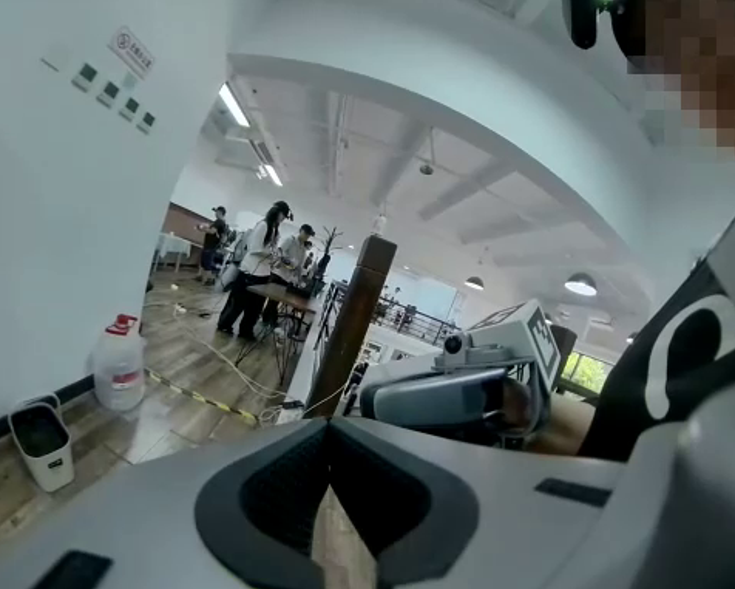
Measure the straight-line distance from the spot at 408,401 to the spot at 380,190. Give it in m.
Answer:
The vector from the spot at 408,401 to the spot at 380,190 has a length of 5.11 m.
Please estimate how far the spot at 270,408 lies from the spot at 235,430. Give it in m.
Answer:
Measured point to point, the spot at 270,408 and the spot at 235,430 are 0.37 m apart.
which of the spot at 408,401 and the spot at 235,430 does the camera see from farther away
Answer:
Of the spot at 408,401 and the spot at 235,430, the one farther from the camera is the spot at 235,430.
From where this photo was taken, how far away is the spot at 167,160 in m?
Answer:
The distance between the lens and the spot at 167,160 is 0.92 m.
Estimate the camera's range to the spot at 380,190. Give it in m.
Answer:
The range from the camera to the spot at 380,190 is 4.72 m.
What's the range from the camera to the spot at 477,204 in m?
Answer:
The spot at 477,204 has a depth from the camera of 4.15 m.
